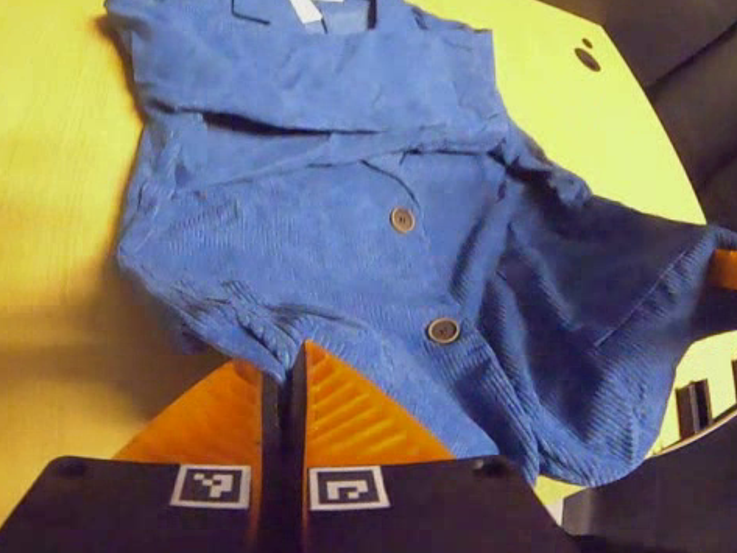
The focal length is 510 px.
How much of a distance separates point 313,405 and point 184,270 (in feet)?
0.628

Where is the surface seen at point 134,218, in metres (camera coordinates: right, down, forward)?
(-0.140, -0.036, 0.274)

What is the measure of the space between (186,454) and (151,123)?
28.7 cm

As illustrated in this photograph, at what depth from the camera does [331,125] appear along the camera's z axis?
0.344 m

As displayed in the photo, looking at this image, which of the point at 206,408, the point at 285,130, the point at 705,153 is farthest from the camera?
the point at 705,153

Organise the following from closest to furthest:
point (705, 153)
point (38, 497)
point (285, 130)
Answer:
1. point (38, 497)
2. point (285, 130)
3. point (705, 153)

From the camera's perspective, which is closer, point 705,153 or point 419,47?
point 419,47

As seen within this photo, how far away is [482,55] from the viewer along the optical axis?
1.652 feet

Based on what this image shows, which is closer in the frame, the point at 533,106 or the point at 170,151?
the point at 170,151

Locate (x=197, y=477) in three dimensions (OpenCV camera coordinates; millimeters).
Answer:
(-28, 43, 80)

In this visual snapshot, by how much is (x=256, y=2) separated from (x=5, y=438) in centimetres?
48.1

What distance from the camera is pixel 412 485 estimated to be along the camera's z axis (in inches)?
3.26

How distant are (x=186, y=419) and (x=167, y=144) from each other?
9.74 inches

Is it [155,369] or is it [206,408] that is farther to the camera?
[155,369]

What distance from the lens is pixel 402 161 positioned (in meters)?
0.381

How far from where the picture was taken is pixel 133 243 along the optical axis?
0.881 ft

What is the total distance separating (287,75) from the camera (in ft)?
1.244

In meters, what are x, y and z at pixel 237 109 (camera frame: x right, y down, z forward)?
(-0.088, -0.128, 0.311)

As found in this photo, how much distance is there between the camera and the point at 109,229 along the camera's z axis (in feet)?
0.974

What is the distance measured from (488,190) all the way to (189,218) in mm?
253

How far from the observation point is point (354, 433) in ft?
0.345

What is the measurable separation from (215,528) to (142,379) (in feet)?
0.781

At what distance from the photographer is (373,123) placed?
0.367 metres
